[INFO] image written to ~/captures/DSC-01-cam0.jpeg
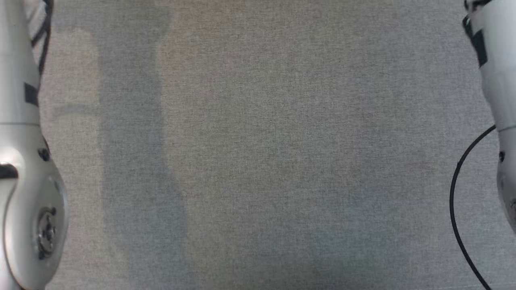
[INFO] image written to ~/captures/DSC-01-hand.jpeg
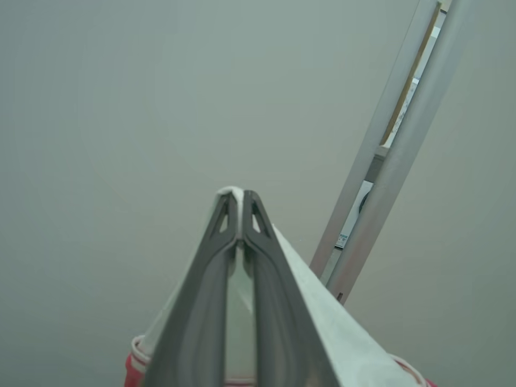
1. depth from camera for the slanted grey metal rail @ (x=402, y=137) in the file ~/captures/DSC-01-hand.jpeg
Roughly 17.2 inches from the viewpoint.
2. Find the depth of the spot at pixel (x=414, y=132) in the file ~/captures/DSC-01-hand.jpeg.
Close to 17.1 inches.
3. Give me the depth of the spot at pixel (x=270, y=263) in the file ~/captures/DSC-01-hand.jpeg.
Its depth is about 3.0 inches.
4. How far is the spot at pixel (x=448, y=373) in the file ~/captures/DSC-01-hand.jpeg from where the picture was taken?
Approximately 21.5 inches.
